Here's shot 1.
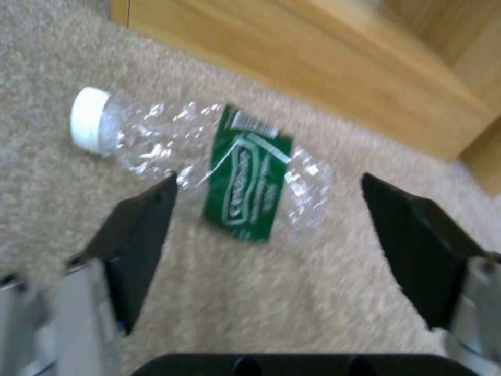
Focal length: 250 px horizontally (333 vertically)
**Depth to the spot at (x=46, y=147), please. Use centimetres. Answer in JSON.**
{"answer_cm": 16.5}

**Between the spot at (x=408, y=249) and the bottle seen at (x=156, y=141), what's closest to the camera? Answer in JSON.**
{"answer": "spot at (x=408, y=249)"}

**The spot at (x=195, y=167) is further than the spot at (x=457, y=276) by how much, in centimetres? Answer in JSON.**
{"answer_cm": 8.6}

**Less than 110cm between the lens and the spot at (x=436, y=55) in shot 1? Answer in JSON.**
{"answer": true}

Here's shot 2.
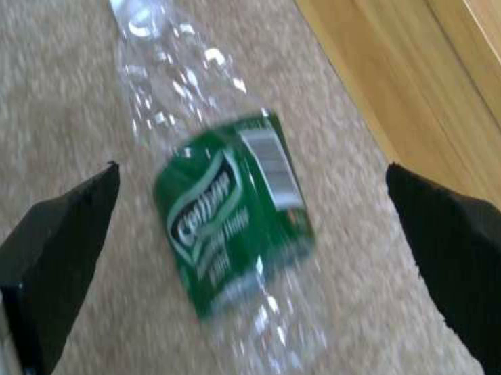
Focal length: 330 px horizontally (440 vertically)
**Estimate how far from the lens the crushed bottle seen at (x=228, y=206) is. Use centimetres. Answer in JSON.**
{"answer_cm": 13.1}

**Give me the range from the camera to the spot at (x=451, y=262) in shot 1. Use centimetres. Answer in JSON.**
{"answer_cm": 7.7}

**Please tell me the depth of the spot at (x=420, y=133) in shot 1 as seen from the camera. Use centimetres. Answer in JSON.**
{"answer_cm": 40.6}

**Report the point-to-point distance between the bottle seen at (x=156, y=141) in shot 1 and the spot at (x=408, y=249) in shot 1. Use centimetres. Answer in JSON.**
{"answer_cm": 14.2}

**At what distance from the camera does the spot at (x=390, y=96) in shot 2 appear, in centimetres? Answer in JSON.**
{"answer_cm": 24.6}

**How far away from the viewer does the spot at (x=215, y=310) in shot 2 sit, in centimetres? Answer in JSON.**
{"answer_cm": 13.8}

